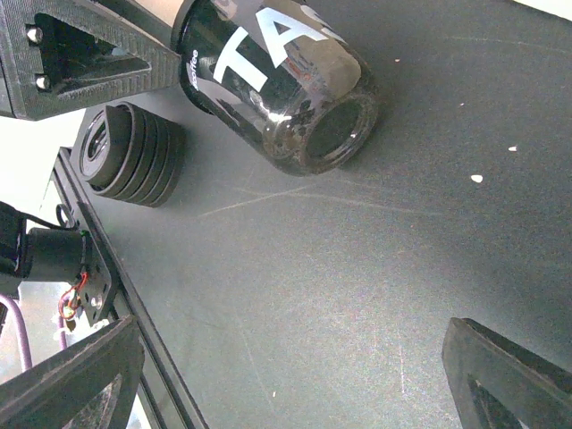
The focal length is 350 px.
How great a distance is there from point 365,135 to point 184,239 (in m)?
0.19

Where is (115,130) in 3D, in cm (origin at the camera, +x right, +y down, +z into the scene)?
(-13.9, -7.0, 28.9)

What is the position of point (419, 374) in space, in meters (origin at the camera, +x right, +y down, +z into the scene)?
(0.061, 0.071, 0.155)

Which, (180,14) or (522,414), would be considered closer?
(522,414)

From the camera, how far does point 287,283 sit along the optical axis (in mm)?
217

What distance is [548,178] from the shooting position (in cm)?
13.4

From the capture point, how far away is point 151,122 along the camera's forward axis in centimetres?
31.0

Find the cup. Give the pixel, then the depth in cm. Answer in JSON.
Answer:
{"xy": [277, 89], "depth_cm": 15.1}

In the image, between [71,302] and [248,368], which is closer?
[248,368]

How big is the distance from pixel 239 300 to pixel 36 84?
0.17m

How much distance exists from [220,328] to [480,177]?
19.4 centimetres

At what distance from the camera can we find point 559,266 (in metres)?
0.13

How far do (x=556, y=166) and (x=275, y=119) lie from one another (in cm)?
11.3

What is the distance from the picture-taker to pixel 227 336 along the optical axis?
247mm

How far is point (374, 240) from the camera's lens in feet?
0.59

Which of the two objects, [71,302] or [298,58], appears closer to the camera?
[298,58]

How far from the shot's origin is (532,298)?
132mm

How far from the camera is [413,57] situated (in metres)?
0.18
